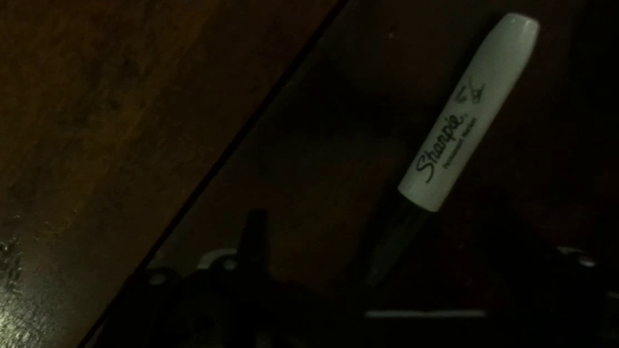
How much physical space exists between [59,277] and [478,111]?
221mm

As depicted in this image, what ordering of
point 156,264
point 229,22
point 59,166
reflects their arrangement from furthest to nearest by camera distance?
point 156,264
point 59,166
point 229,22

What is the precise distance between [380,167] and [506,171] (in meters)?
0.063

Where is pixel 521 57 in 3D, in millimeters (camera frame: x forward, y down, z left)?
(168, -48, -87)

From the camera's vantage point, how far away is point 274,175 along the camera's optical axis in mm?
194

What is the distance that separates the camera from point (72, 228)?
0.200m

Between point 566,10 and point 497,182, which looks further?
point 497,182

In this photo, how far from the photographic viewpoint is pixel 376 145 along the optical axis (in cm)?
19.2

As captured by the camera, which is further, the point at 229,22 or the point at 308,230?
the point at 308,230

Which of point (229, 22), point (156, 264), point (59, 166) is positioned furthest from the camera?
point (156, 264)

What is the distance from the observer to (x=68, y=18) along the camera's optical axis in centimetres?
16.2

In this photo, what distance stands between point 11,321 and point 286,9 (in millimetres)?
220

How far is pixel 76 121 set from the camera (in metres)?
0.179

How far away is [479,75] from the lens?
0.172 m

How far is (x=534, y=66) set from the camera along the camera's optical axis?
7.14 inches

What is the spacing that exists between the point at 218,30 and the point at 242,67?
0.70 inches

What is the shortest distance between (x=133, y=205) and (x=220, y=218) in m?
0.042

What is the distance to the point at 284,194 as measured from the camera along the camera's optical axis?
19.9 centimetres

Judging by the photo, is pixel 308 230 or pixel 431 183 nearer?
pixel 431 183

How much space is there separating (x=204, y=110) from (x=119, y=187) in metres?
0.057

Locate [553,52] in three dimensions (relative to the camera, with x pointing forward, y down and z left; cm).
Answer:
(17.9, -5.3, -10.7)

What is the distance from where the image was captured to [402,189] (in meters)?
0.194

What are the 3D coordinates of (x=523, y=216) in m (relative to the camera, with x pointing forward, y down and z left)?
(0.212, 0.022, -0.111)
